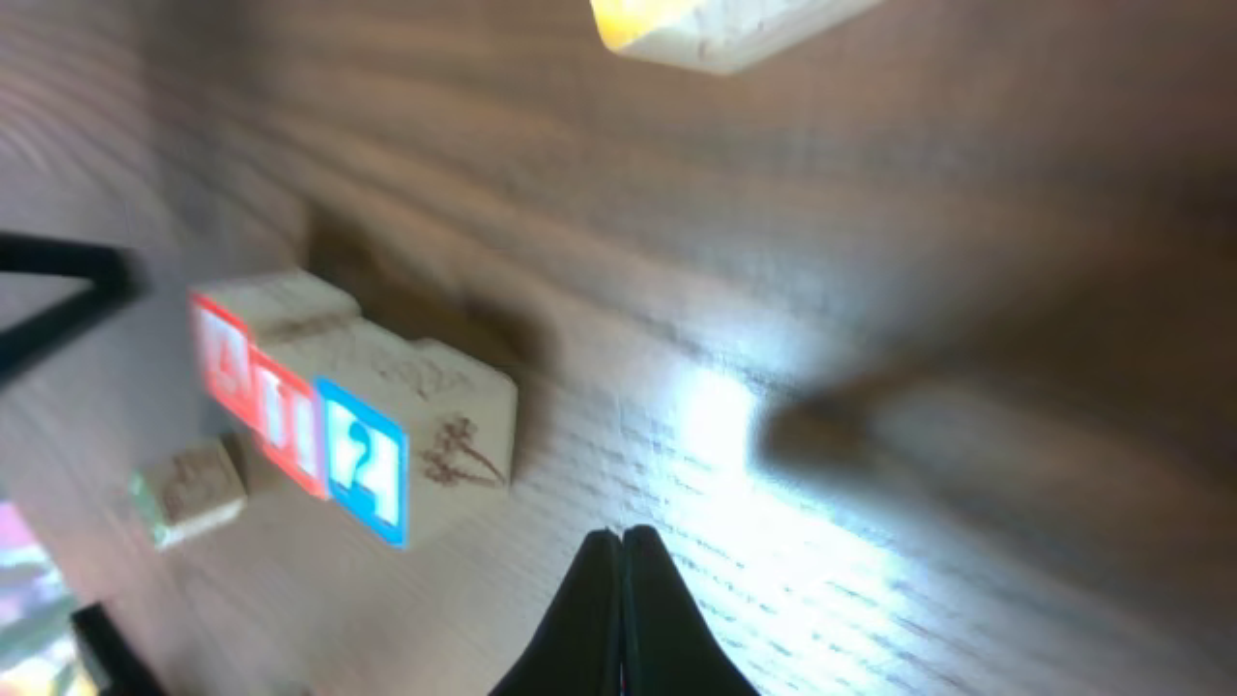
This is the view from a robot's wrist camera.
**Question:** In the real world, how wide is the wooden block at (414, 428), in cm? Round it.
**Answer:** About 4 centimetres.

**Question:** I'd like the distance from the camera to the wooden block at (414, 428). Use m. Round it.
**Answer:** About 0.12 metres.

